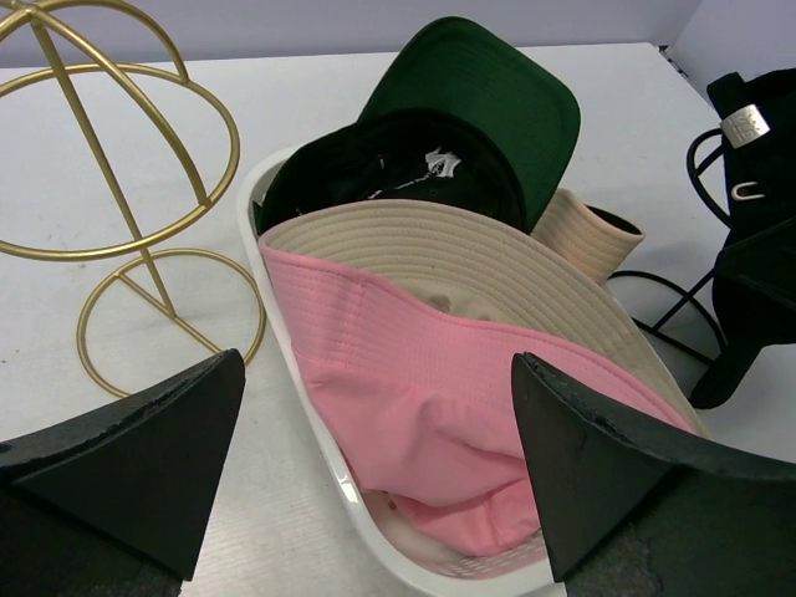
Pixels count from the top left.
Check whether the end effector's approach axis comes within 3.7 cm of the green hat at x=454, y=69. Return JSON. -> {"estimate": false}
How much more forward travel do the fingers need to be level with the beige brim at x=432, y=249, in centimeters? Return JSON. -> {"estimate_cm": 17.5}
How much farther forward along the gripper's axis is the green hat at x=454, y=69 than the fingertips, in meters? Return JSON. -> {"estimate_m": 0.311}
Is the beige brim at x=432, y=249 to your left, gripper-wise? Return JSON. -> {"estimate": false}
